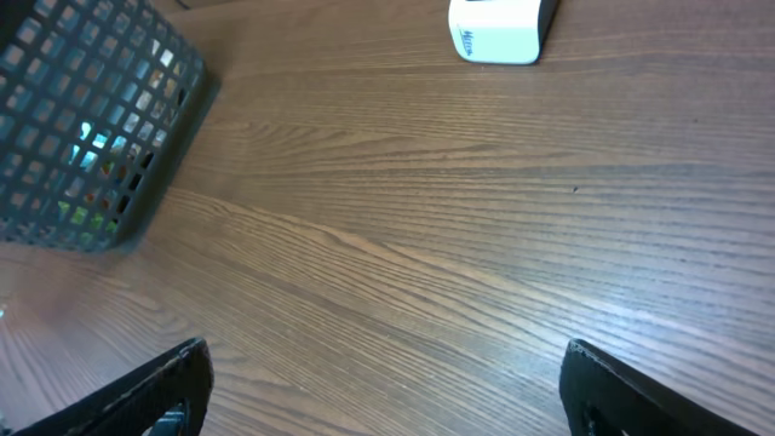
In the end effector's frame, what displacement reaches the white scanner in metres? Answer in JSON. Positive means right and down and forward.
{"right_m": 0.11, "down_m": -0.08, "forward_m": 0.33}
